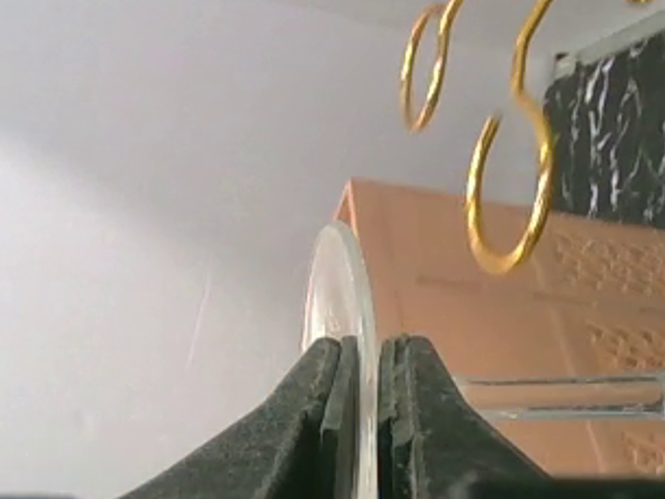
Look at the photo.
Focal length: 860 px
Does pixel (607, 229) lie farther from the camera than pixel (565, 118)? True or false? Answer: False
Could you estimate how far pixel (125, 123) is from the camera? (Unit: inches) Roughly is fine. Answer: 32
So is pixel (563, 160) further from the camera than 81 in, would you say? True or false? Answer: False
